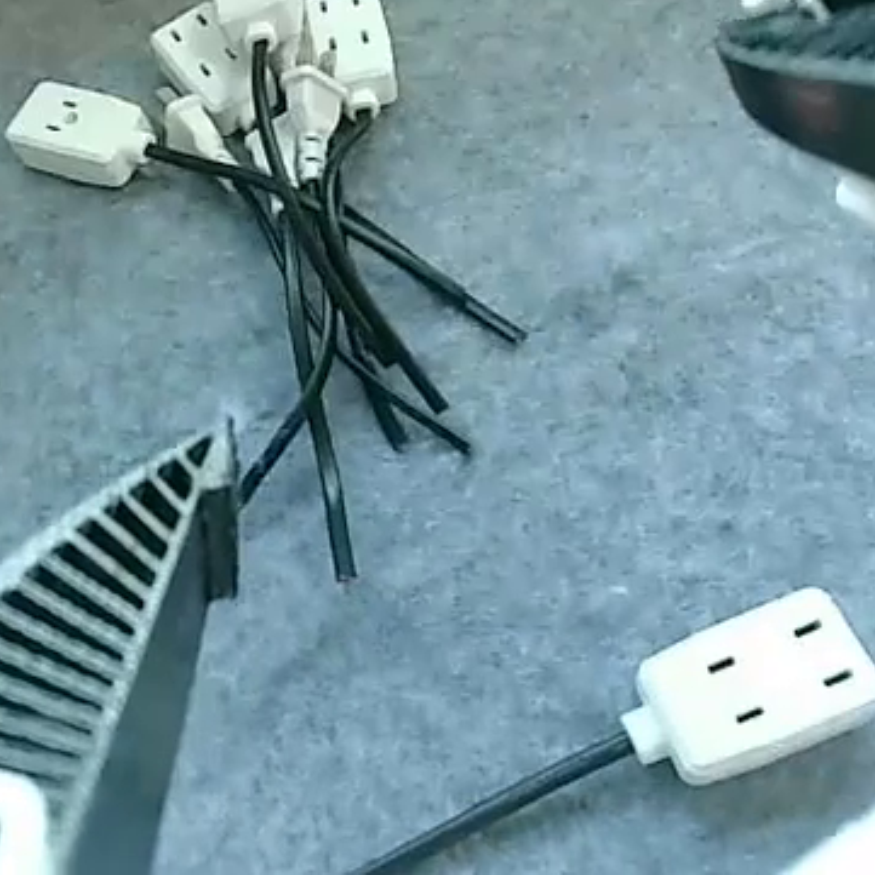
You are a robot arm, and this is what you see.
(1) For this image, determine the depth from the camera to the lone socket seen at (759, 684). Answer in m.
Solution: 0.249m
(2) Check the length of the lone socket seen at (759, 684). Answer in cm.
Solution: 5.6cm
